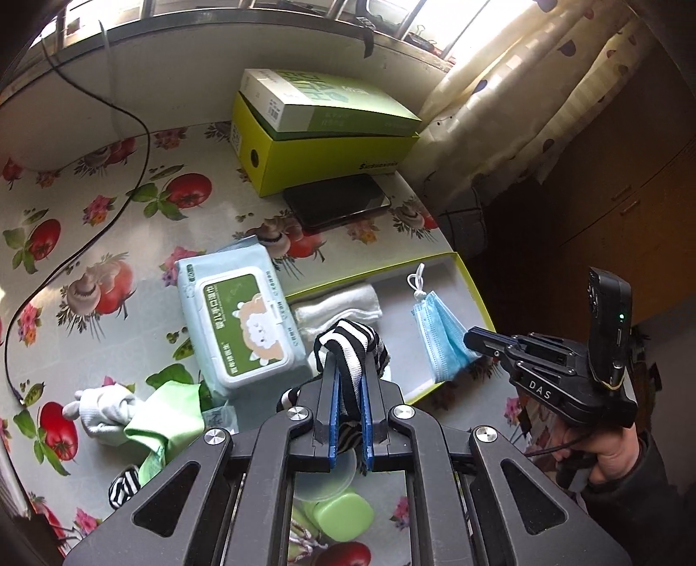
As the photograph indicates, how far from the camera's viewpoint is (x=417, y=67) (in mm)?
388

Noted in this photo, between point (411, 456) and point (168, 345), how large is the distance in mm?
256

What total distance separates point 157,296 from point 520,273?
111.2 cm

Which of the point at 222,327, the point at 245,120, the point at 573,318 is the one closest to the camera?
the point at 222,327

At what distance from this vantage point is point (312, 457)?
0.212 ft

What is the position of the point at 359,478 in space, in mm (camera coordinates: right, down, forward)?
(15, 205, 243)

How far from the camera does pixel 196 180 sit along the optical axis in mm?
310

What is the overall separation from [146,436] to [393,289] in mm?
325

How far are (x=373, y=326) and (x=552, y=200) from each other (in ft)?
2.878

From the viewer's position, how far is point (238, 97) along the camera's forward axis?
0.930 ft

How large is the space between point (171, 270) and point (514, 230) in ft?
3.447

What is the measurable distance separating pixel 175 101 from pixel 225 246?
0.269 m

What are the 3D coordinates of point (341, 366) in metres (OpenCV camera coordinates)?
(-0.002, 0.030, 0.104)

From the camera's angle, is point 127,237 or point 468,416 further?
point 468,416

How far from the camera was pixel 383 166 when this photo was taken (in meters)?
0.433

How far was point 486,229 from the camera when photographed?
0.799 metres

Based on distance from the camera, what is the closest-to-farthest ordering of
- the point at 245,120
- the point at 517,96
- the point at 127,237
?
the point at 127,237 < the point at 245,120 < the point at 517,96

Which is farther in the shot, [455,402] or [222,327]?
[455,402]

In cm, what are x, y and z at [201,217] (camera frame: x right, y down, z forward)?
(-18.2, -9.4, 29.3)

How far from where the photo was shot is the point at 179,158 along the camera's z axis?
0.312 meters

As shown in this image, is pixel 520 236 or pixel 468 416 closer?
pixel 468 416

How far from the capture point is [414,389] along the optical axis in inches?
12.06

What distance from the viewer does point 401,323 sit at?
33.7cm
